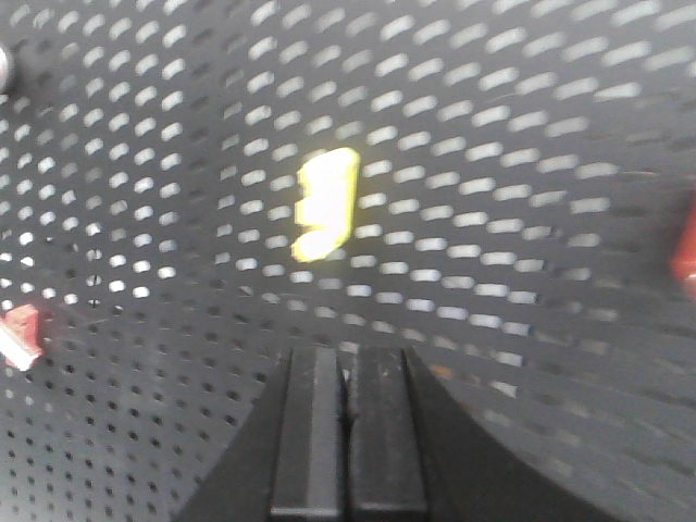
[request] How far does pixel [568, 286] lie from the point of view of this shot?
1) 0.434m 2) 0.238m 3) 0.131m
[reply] 2
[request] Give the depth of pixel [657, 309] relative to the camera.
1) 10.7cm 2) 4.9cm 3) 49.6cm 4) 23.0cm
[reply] 4
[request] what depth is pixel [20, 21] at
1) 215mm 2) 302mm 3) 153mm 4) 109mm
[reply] 2
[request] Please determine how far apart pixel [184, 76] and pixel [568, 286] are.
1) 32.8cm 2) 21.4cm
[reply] 2
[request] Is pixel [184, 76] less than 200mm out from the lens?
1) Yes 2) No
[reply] 2
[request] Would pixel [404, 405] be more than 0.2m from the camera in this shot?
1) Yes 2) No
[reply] 2
